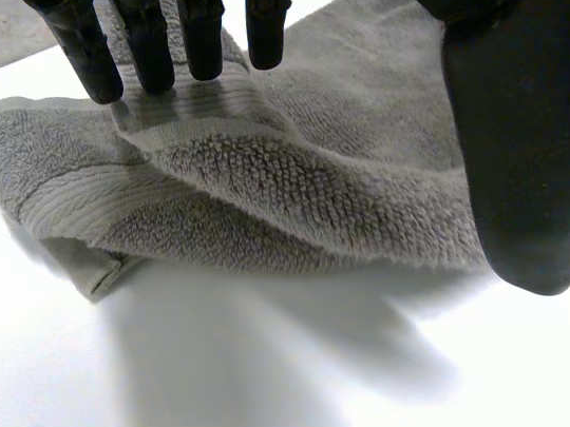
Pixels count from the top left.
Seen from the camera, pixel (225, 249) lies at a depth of 17.1 cm.
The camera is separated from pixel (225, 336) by 16.8 cm.
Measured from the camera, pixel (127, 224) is 16.8 cm away.
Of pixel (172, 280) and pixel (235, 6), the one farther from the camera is pixel (235, 6).
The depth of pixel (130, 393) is 16.0 cm.
